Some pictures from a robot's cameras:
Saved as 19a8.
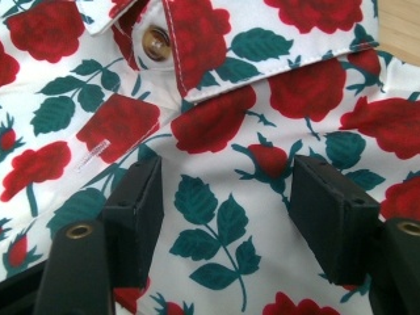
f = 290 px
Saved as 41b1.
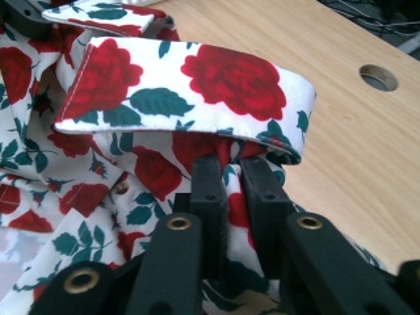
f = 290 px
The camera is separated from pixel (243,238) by three inches.
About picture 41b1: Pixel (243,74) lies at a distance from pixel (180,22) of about twelve inches.
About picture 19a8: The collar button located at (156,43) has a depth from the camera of four inches.
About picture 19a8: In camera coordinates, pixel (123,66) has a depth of five inches.
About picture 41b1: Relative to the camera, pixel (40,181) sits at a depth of eight inches.
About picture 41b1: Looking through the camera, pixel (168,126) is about four inches away.
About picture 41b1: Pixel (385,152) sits twelve inches from the camera.
